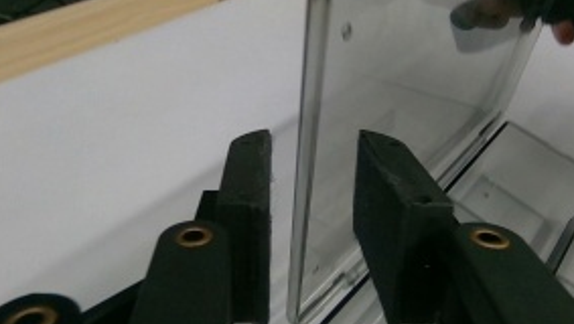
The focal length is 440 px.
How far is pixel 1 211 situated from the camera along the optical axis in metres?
0.223

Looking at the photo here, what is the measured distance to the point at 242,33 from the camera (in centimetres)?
36.1

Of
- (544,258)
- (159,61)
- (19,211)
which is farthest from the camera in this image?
(159,61)

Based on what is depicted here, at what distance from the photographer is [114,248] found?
0.720 ft

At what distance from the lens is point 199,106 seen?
29.5cm

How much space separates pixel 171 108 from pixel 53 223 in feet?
0.342

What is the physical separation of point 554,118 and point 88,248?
0.342 meters

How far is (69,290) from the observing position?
7.97 inches

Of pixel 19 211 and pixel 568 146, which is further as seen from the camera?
pixel 568 146

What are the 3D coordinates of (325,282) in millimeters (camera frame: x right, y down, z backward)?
(15, 47, -175)

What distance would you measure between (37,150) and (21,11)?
60.21 inches

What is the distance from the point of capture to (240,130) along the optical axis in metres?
0.287

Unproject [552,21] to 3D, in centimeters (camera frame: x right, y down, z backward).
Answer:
(13.4, -7.1, -22.1)

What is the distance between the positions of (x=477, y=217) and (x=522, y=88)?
0.162 m

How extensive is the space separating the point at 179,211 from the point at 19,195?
0.085 m

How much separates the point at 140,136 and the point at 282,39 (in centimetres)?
15.4

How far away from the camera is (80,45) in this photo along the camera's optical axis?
354 mm

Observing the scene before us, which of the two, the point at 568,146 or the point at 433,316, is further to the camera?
the point at 568,146

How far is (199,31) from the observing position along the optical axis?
1.159 ft

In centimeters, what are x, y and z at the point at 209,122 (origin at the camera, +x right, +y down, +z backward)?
(-5.1, -2.6, -28.7)

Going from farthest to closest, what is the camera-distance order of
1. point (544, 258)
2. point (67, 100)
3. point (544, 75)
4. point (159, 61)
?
point (544, 75), point (159, 61), point (67, 100), point (544, 258)

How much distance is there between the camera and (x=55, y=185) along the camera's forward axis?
23.8 centimetres

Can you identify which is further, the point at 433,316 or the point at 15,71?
the point at 15,71
